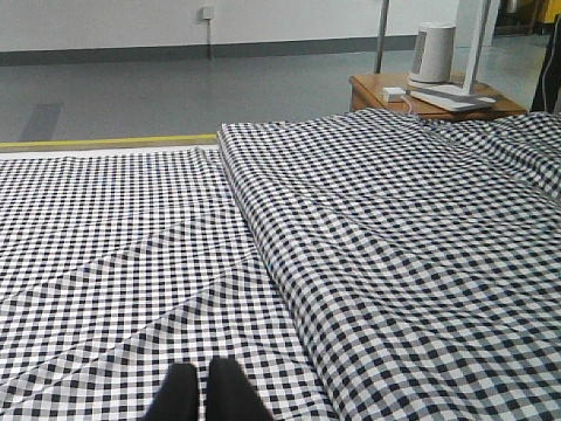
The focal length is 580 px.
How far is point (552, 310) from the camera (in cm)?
70.2
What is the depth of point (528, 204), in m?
0.966
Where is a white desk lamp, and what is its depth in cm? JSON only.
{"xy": [454, 98], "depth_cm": 177.5}
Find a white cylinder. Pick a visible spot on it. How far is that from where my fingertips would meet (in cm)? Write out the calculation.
Where the fingertips would meet: pixel (207, 401), depth ≈ 12.0 cm
White cylinder: pixel (435, 41), depth ≈ 187.7 cm
Forward = object depth − fingertip depth = 187.7 − 12.0 = 175.7 cm
Right of the fingertips ≈ 73.6 cm
Down from the fingertips ≈ -72.7 cm
Straight-line distance = √(forward² + right² + down²) = √(175.7² + 73.6² + (-72.7)²) = 203.9 cm
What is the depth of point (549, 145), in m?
1.341
